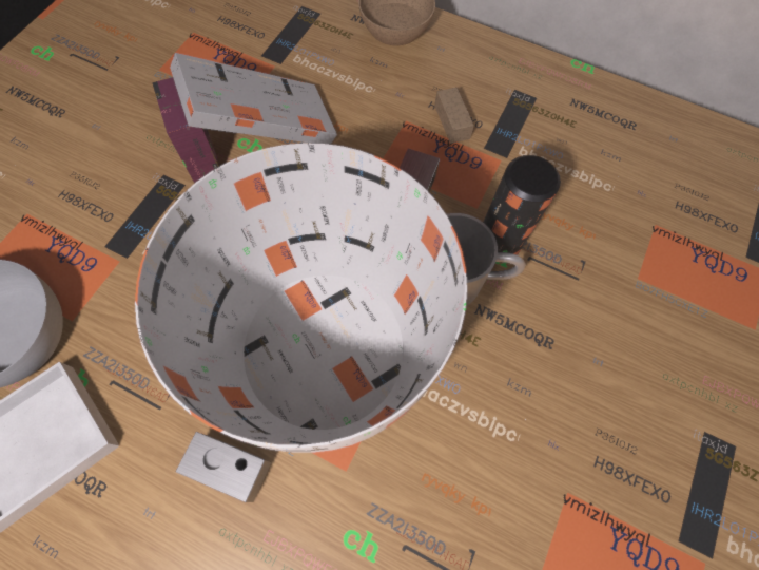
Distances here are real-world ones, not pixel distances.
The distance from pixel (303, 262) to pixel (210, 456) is 21 centimetres.
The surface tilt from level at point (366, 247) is 76°.
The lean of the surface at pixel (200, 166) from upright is 0°.
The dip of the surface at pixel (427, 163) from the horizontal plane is 0°.
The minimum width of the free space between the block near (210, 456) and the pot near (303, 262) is 3 centimetres.
